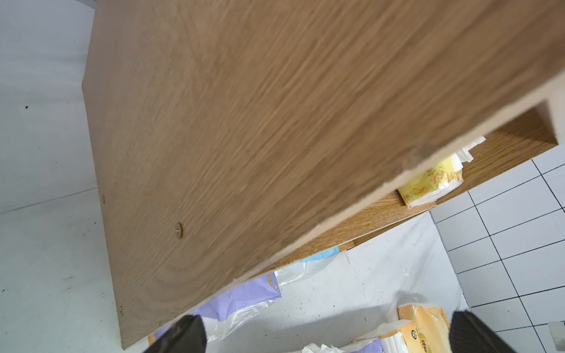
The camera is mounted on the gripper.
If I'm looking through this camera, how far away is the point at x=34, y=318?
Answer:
The depth is 22.4 centimetres.
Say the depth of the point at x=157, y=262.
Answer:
About 16.7 centimetres.
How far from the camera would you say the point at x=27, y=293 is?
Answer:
I'd estimate 22.9 centimetres.
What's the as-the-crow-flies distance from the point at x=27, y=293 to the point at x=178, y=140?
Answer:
That's roughly 19.6 centimetres.
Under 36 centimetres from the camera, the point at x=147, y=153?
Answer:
Yes
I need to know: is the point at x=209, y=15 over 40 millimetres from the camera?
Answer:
Yes
